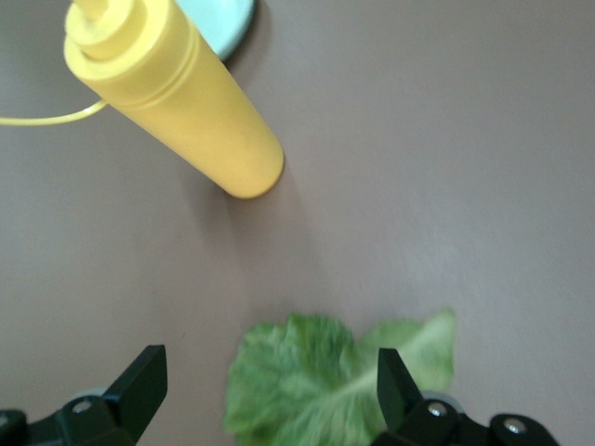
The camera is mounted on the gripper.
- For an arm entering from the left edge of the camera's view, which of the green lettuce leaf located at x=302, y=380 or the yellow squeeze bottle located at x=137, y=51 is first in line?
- the yellow squeeze bottle
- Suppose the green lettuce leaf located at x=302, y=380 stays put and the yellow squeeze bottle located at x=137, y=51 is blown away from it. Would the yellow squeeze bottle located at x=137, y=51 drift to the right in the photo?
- no
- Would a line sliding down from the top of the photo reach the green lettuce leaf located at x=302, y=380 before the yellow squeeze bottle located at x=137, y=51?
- no
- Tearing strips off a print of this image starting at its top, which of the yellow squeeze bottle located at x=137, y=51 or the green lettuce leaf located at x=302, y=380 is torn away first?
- the yellow squeeze bottle
